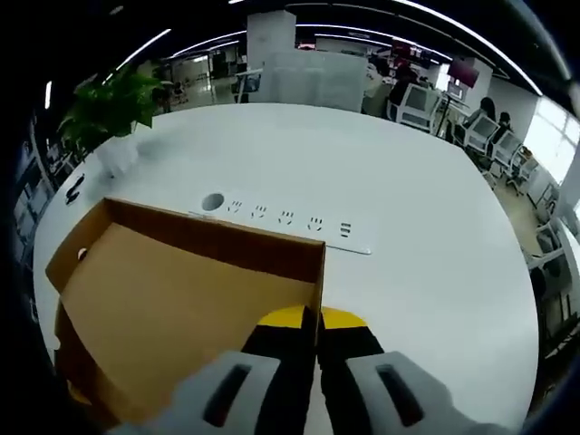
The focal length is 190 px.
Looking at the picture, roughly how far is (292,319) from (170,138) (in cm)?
69.4

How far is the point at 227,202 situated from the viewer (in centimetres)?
29.0

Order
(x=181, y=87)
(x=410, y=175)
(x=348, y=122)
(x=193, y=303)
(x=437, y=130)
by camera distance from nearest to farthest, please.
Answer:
1. (x=193, y=303)
2. (x=410, y=175)
3. (x=348, y=122)
4. (x=437, y=130)
5. (x=181, y=87)

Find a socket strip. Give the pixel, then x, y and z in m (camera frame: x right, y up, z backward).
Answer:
(286, 217), at (-0.027, 0.004, -0.274)

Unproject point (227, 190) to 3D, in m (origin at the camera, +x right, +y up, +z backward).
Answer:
(-0.134, 0.052, -0.309)

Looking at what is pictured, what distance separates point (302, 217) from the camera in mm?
276

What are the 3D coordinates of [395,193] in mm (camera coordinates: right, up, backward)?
(167, 51, -325)

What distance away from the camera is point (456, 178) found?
39.5 centimetres

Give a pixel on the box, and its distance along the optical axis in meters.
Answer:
[181, 290], 0.153 meters

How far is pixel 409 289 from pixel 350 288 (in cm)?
7.9

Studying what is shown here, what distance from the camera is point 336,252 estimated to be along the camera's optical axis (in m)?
0.240

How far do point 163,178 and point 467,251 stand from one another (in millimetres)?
626

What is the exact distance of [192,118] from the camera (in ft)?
2.047

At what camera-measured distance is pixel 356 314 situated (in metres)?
0.188

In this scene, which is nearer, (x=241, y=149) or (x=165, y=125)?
(x=241, y=149)

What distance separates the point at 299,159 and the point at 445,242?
0.317 meters

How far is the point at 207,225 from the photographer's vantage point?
0.151 metres

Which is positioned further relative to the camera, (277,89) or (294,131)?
(277,89)

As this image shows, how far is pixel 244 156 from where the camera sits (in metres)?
0.384

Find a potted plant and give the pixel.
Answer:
[112,114]
